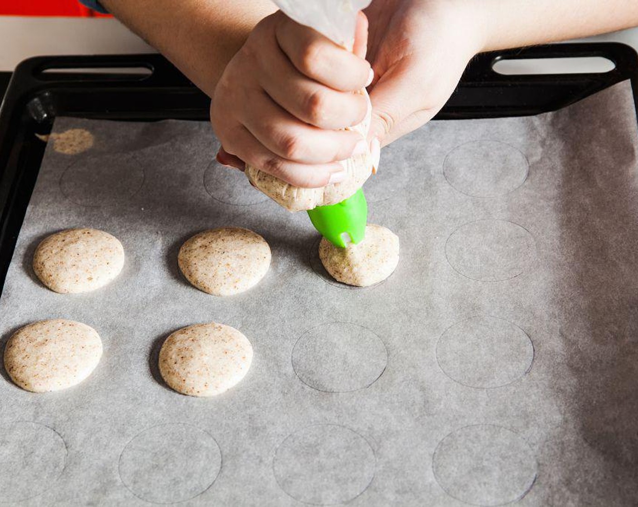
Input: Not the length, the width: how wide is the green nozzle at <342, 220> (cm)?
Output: Approximately 3.0 centimetres.
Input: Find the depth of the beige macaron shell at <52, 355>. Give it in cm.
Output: It's roughly 65.4 centimetres from the lens.
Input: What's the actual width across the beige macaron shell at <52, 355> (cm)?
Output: I'd put it at 5.4 centimetres.
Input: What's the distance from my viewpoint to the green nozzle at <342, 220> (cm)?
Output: Roughly 66.9 centimetres from the viewpoint.
